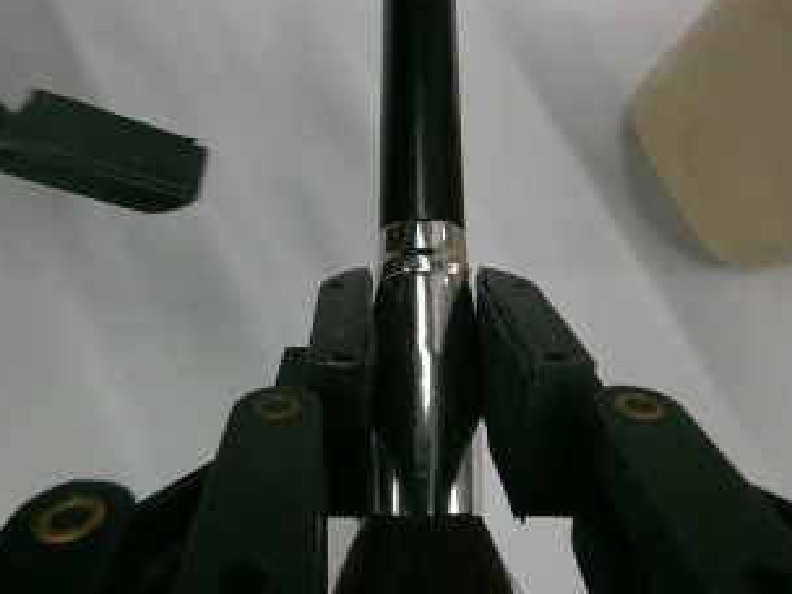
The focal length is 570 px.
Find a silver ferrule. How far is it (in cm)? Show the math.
Location: (425, 405)
Edges: (425, 222), (425, 514)
Size in the image = 514 - 222 = 292 px
Real size: about 4.1 cm
Depth = focal length * real size / size in the image = 570 * 4.1 / 292 = 8.0 cm
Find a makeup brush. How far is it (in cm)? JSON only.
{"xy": [423, 548], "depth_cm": 7.0}
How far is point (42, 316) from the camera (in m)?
0.205
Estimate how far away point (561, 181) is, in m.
0.210
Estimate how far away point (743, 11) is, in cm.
13.9
